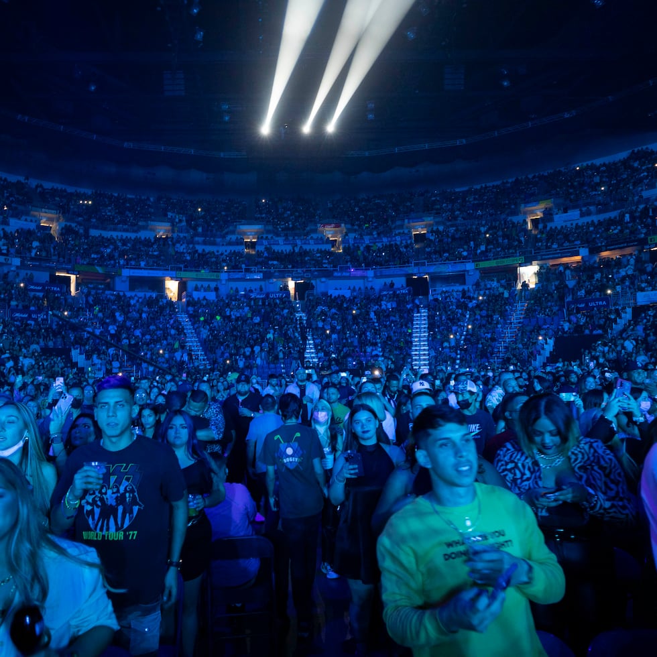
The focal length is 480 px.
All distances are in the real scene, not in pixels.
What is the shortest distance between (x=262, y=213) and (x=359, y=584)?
3696 centimetres

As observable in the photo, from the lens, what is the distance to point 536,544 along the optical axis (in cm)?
197

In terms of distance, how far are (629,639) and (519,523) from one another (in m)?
0.62

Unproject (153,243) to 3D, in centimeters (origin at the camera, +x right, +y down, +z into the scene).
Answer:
(-1266, -617, 3453)

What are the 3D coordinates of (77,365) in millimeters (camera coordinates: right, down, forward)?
(-11769, 1744, 22422)

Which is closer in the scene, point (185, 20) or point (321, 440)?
point (321, 440)

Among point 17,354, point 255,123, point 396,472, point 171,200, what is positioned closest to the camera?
point 396,472

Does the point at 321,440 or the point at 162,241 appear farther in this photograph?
the point at 162,241

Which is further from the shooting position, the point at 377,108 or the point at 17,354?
the point at 377,108

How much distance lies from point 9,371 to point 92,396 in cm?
1063

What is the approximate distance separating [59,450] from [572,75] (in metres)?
32.0

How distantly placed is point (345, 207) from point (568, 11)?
19357 millimetres

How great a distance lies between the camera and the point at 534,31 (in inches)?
979

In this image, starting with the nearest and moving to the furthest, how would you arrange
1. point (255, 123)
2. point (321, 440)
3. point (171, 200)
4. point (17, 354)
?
point (321, 440) < point (17, 354) < point (255, 123) < point (171, 200)

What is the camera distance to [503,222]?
111 ft

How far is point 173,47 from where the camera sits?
22.3m

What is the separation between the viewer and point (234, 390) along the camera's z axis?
998 centimetres

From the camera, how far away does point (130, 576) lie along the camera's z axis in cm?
273

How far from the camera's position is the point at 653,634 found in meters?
1.95

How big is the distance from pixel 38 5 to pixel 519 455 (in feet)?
91.7

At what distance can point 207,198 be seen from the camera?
129 feet

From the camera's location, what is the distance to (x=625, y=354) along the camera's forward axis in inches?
725

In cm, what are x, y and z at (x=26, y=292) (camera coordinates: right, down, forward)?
(-1635, -194, 2589)
